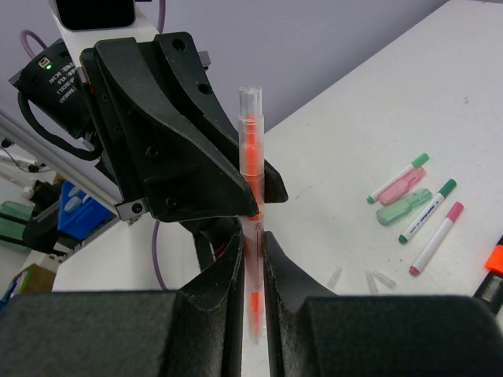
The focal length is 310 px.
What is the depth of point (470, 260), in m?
0.386
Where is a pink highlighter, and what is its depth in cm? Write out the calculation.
Location: (405, 182)
Edge pixels: (381, 203), (423, 168)
Span in the image = √((423 − 381)² + (203 − 168)²) = 55 px
True span ≈ 8.9 cm
Depth = focal length × true span ÷ span in the image = 310 × 8.9 ÷ 55 = 50.2 cm
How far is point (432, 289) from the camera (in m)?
0.389
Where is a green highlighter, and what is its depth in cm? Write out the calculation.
Location: (390, 214)
Edge pixels: (378, 220), (430, 192)
Span in the image = √((430 − 378)² + (220 − 192)²) = 59 px
True span ≈ 8.8 cm
Depth = focal length × true span ÷ span in the image = 310 × 8.8 ÷ 59 = 46.2 cm
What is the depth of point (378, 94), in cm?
66.8
